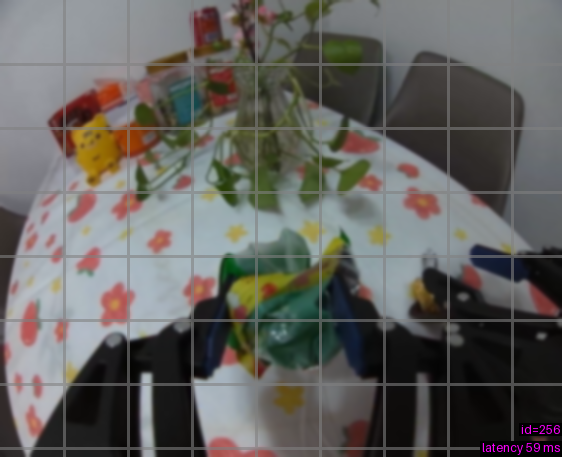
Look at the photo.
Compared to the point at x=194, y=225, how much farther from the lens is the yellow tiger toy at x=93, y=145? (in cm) 7.9
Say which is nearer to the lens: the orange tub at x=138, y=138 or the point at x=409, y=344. point at x=409, y=344
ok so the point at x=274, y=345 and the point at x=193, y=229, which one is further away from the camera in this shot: point at x=193, y=229
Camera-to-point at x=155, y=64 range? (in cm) 34.0
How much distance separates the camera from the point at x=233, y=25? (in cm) 21.4
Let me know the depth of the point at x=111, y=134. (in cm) 38.8
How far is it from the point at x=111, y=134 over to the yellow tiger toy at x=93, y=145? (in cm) 5.2
